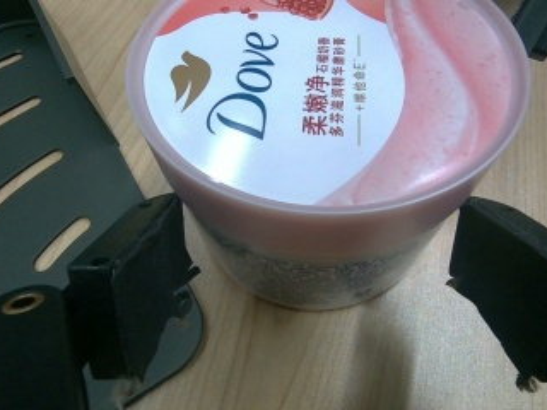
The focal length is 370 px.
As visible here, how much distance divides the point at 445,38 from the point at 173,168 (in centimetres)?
7.3

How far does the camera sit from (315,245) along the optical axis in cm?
7.1

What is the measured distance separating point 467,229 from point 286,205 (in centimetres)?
4.7

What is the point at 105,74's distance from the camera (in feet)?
0.638

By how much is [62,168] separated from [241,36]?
0.371 ft

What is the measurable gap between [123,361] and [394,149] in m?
0.064

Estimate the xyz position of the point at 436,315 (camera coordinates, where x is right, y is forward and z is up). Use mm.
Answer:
(55, 123, -37)

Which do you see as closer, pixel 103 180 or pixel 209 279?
pixel 209 279

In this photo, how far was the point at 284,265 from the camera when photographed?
83mm

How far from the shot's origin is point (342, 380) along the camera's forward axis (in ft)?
0.377

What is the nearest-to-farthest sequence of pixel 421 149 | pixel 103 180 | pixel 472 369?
pixel 421 149 < pixel 472 369 < pixel 103 180

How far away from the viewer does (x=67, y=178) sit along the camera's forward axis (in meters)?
0.160

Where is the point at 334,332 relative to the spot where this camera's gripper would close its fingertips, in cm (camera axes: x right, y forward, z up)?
(0.6, 1.0, -3.6)

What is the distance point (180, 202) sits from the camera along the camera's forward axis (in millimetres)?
89

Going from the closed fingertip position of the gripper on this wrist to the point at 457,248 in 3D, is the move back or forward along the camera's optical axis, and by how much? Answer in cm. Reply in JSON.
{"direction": "back", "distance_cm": 2.5}

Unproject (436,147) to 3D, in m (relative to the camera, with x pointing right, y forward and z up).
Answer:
(0.033, 0.074, 0.012)

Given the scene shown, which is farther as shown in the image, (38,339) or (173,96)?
(173,96)

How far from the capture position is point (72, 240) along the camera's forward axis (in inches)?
5.70

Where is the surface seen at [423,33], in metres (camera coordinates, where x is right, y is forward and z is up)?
(0.037, 0.091, 0.043)

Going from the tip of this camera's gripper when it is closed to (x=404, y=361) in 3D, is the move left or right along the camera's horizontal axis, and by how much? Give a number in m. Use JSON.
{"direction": "right", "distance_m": 0.028}

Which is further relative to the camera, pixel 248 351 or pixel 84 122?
pixel 84 122

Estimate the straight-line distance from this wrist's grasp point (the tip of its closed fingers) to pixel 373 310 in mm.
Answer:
38

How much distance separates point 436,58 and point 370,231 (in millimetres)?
48

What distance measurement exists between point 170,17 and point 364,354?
0.373 feet

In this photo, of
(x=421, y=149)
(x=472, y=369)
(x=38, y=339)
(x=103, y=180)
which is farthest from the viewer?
(x=103, y=180)

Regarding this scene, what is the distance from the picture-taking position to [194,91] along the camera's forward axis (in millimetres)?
84

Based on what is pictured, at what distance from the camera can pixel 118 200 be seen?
0.499ft
